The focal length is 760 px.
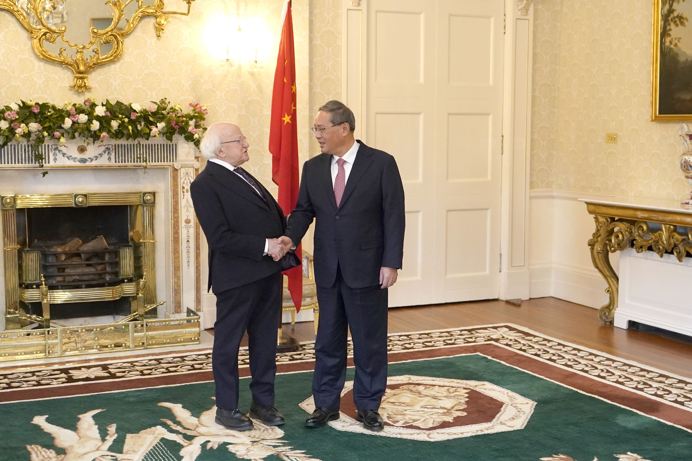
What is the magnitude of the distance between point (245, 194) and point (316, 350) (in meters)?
0.84

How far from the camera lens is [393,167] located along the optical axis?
11.8ft

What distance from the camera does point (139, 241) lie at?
582 centimetres

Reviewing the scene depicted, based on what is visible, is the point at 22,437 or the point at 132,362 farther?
the point at 132,362

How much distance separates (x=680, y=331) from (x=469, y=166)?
230cm

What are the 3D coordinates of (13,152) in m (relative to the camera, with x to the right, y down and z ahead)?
(-2.29, -0.53, 5.21)

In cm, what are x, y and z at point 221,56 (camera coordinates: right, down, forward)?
(-95, -133, 578)

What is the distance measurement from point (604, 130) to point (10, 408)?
515 cm

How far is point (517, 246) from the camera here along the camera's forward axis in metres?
7.00

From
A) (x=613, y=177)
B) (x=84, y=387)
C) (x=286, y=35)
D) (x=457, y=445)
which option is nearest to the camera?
(x=457, y=445)

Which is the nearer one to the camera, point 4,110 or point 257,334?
point 257,334

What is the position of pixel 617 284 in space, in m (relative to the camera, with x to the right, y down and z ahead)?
(2.15, 0.43, 6.01)

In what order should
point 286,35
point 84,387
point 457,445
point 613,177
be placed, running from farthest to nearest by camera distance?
point 613,177, point 286,35, point 84,387, point 457,445

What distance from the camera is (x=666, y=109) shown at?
5902mm

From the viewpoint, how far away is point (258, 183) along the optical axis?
3.64 m

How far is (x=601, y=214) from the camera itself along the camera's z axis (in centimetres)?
589

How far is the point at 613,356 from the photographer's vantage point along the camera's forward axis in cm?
505

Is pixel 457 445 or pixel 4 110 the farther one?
pixel 4 110

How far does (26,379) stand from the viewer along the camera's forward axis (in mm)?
4492

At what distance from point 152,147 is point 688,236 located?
385 cm

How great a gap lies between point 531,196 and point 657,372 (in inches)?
105

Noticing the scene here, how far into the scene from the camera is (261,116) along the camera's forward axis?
5910 mm

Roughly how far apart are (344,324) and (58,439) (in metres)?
1.43
